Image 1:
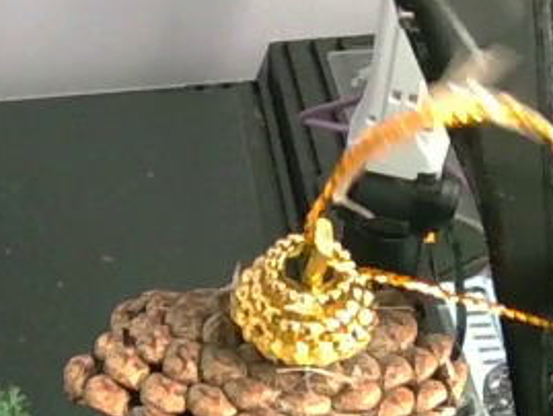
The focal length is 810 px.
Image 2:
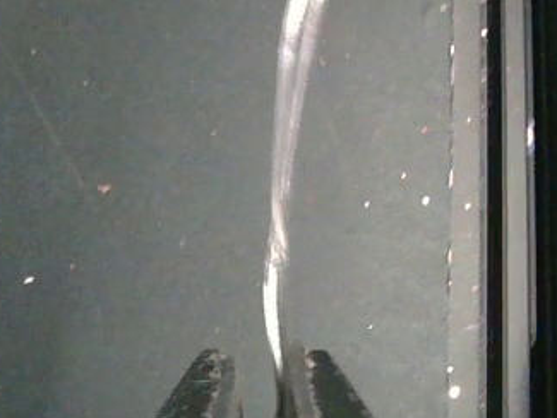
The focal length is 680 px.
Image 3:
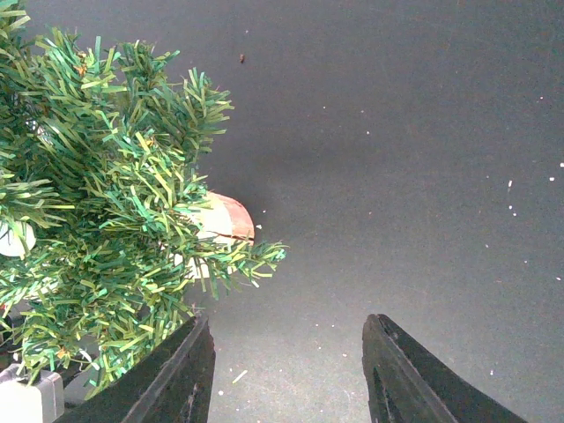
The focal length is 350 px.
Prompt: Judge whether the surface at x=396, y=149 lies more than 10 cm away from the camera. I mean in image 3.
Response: yep

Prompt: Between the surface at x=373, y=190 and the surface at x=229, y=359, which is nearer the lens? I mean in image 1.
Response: the surface at x=229, y=359

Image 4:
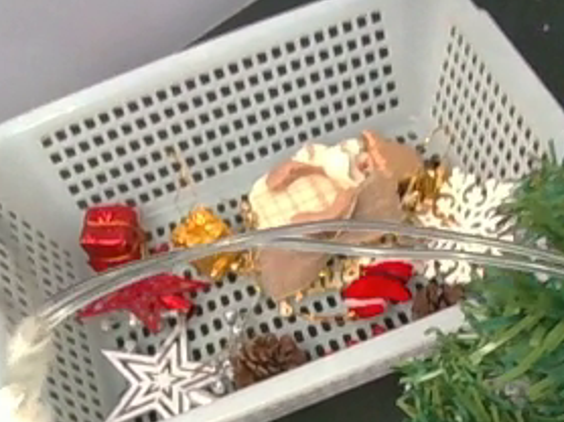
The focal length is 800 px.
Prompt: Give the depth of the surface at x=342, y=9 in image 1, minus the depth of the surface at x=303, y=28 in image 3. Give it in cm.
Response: 46.5 cm

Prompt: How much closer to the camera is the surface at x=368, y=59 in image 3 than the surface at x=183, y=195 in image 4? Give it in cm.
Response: 23.2 cm

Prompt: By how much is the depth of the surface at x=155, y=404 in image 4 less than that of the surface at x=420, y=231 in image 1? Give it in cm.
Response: 8.6 cm

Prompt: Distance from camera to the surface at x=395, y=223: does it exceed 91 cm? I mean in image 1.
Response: nope

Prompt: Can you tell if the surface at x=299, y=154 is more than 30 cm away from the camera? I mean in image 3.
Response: yep

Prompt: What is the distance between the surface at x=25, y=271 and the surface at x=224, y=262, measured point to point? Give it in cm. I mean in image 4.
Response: 12.7 cm

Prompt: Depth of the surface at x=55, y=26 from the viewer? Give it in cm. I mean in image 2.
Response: 23.1 cm

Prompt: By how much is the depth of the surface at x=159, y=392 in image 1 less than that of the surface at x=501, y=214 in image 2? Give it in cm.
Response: 15.9 cm

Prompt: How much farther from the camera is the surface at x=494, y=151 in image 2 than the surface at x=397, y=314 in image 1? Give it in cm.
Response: 15.2 cm

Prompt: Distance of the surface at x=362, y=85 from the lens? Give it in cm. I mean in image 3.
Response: 36.4 cm

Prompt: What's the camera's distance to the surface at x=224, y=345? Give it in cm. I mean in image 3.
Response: 39.0 cm

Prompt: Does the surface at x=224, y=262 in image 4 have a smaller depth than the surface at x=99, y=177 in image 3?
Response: nope

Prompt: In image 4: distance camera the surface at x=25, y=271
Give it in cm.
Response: 50.5 cm

